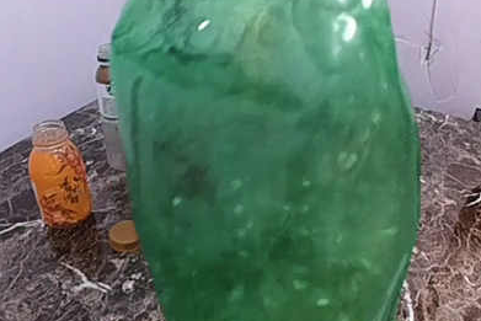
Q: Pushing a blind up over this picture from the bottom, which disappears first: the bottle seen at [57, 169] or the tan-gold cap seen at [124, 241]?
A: the tan-gold cap
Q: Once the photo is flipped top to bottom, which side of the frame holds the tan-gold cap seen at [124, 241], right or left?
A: left
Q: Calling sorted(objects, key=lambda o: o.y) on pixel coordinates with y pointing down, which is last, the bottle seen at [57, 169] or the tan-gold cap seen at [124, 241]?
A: the tan-gold cap
